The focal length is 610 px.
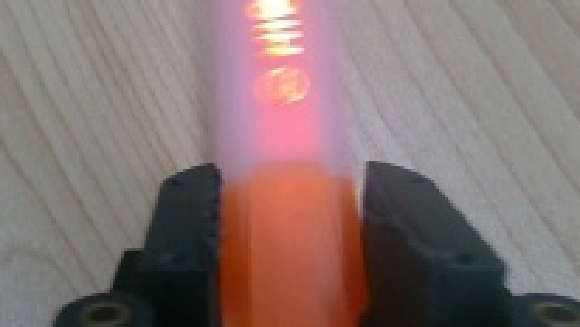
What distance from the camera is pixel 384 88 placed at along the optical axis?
12.7 cm

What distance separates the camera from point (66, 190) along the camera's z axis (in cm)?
11.6

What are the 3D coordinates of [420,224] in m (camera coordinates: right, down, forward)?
(0.016, 0.008, 0.077)

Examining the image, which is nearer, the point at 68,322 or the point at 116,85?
the point at 68,322

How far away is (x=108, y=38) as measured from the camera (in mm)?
129

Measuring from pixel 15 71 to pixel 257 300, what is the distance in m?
0.079

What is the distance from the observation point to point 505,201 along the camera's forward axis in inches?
4.68

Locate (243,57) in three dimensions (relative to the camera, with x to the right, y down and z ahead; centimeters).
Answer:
(-0.8, -1.7, 9.9)

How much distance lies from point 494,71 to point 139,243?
7.9cm

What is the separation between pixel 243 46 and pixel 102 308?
0.050m

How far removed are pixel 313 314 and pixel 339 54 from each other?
6.5 cm

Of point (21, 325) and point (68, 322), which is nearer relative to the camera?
point (68, 322)

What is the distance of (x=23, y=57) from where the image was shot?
126mm

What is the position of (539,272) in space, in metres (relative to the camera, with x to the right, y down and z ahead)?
(0.045, 0.020, 0.114)

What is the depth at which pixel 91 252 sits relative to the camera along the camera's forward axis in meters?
0.112

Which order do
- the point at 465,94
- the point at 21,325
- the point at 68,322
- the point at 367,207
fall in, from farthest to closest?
the point at 465,94
the point at 21,325
the point at 367,207
the point at 68,322

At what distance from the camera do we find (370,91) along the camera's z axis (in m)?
0.126

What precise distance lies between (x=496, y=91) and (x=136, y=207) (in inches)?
2.97

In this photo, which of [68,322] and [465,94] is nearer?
[68,322]

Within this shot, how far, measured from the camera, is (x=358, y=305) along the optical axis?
8.2 cm

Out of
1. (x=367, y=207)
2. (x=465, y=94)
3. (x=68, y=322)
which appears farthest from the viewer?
(x=465, y=94)

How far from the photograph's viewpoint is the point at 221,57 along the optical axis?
123 mm

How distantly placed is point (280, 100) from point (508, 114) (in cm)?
5.5
